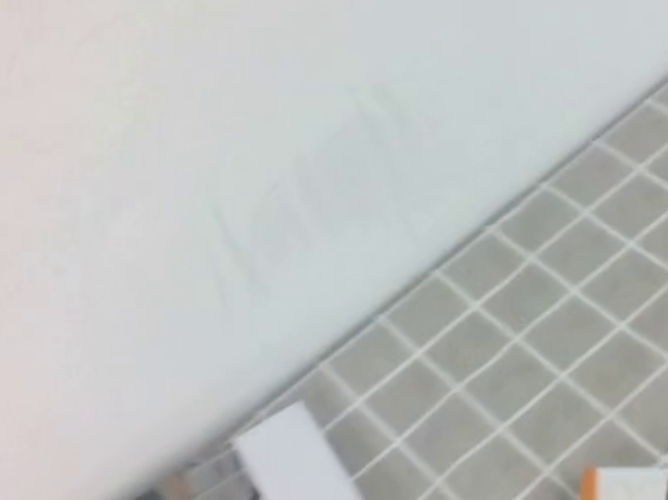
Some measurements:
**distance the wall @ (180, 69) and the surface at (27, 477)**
approx. 9.7 inches

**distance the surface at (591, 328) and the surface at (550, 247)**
approx. 2.7 inches

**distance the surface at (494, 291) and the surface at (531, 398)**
approx. 3.3 inches

